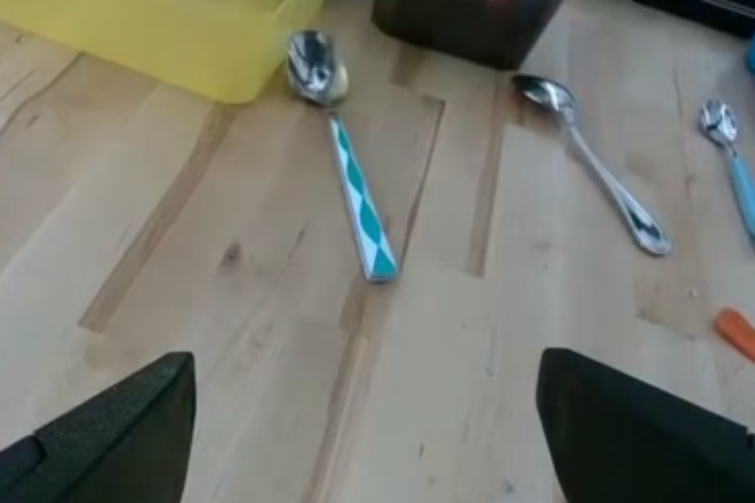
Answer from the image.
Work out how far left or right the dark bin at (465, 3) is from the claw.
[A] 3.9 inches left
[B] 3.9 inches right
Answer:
B
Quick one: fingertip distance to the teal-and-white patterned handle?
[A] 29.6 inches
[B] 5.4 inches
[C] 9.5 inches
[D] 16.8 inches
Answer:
C
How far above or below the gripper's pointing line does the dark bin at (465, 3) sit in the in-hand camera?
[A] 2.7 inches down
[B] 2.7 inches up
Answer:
B
